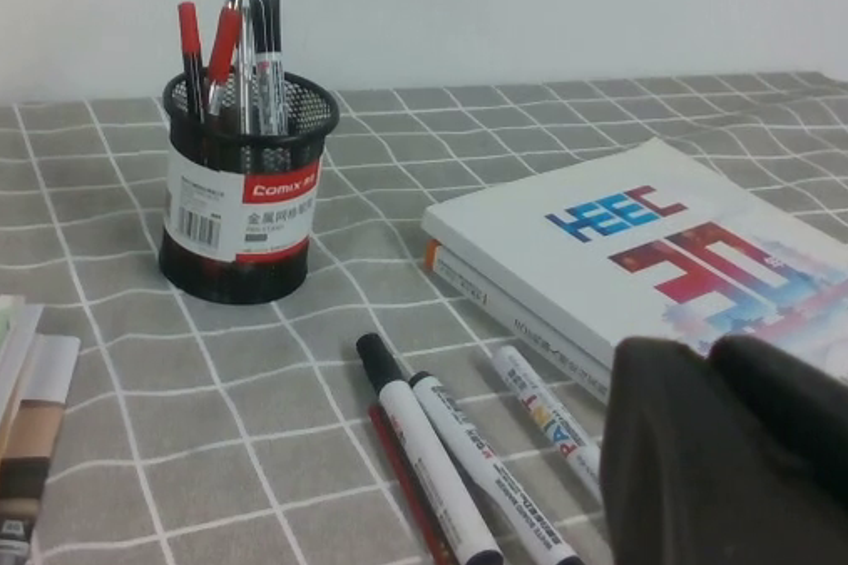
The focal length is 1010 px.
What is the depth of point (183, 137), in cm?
50.5
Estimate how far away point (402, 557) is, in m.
0.400
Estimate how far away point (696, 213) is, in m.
0.622
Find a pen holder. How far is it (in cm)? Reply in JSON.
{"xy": [240, 206], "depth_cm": 50.5}
